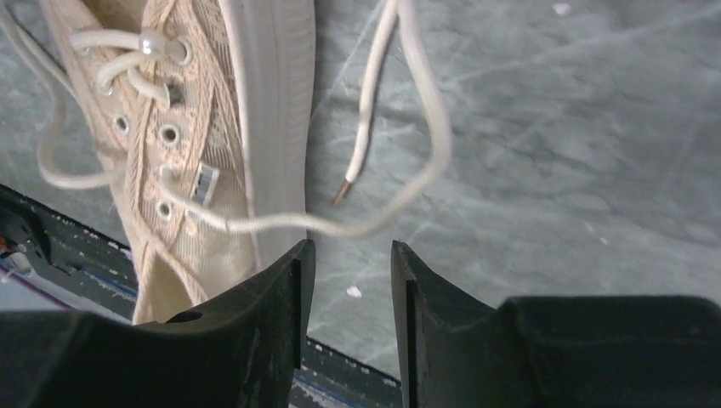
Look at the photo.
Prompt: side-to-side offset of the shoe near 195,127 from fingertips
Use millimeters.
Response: 58 mm to the left

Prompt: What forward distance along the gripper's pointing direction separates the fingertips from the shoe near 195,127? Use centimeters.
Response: 2.7 cm

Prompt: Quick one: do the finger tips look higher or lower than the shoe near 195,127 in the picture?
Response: lower

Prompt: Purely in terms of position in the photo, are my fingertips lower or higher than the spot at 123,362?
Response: higher

